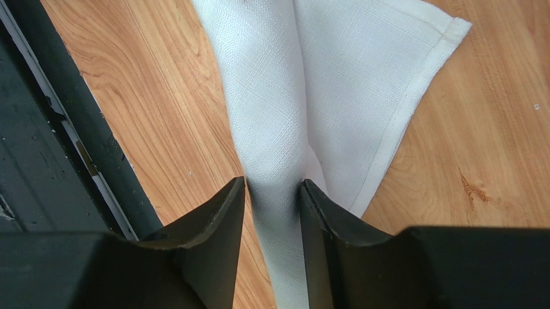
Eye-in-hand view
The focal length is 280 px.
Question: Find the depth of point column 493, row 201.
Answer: Roughly 0.173m

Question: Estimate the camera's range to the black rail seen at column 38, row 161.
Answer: Roughly 0.201m

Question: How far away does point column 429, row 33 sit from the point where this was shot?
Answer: Roughly 0.159m

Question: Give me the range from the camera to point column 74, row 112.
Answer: Roughly 0.212m

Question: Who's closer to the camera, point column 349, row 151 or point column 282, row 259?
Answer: Point column 282, row 259

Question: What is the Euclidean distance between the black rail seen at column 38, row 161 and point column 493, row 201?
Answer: Roughly 0.313m

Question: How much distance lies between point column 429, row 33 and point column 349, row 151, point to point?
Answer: Roughly 0.082m

